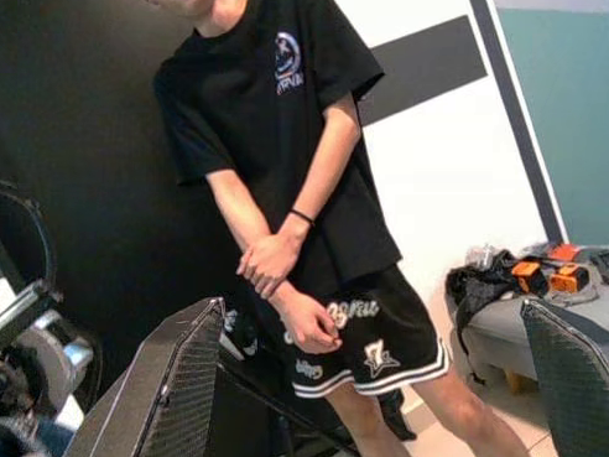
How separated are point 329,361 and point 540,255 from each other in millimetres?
847

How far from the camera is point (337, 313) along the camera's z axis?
3.101ft

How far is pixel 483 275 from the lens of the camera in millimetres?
1439

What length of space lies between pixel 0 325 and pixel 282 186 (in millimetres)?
704

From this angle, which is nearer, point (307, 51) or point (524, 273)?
point (307, 51)

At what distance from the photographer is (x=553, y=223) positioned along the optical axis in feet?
5.220

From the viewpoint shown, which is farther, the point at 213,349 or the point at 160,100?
the point at 160,100

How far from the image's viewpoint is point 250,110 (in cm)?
92.1

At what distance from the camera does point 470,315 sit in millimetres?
1389

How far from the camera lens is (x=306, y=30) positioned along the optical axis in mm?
903

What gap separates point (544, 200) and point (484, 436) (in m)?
0.945

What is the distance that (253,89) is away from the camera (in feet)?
3.011

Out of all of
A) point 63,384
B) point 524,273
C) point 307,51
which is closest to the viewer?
point 63,384

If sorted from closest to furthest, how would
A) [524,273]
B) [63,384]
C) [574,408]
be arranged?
[574,408]
[63,384]
[524,273]

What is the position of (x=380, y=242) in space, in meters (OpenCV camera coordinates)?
(0.142, 0.025, 0.937)

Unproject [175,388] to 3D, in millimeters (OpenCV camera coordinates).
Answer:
(-22, 27, 85)

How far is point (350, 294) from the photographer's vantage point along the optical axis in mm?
941

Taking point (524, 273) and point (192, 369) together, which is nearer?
point (192, 369)

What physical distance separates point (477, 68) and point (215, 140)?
37.72 inches

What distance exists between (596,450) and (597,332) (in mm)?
21

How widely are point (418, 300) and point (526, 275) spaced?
0.515 metres

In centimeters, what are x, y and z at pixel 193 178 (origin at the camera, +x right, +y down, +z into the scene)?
(-21.0, -9.4, 97.2)

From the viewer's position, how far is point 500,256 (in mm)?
1469
